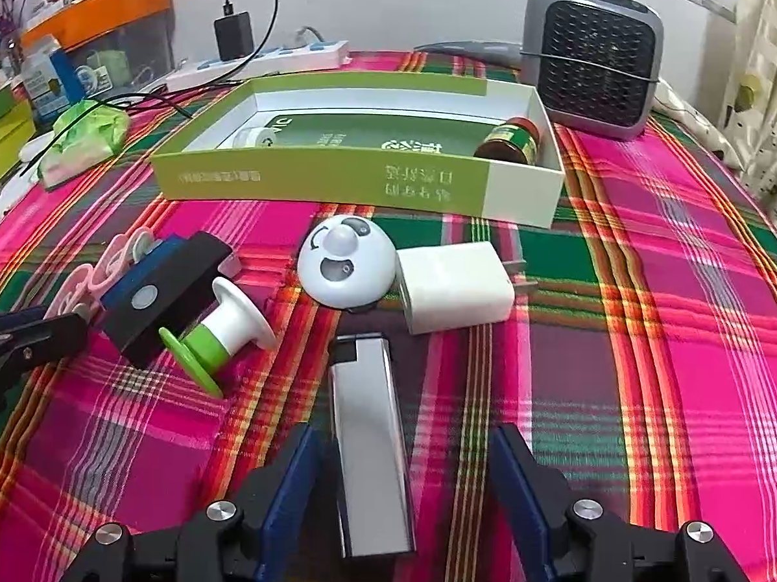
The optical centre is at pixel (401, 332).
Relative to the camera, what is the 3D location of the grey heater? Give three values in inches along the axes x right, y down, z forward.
(5.9, -8.3, 9.0)
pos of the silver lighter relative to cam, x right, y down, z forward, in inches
(-0.3, 1.4, 4.5)
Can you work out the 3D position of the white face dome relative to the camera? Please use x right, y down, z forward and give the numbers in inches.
(-0.8, -0.9, 6.0)
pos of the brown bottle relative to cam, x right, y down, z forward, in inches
(2.4, -4.1, 7.6)
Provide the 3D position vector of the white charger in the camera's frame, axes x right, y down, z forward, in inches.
(0.8, -0.6, 5.5)
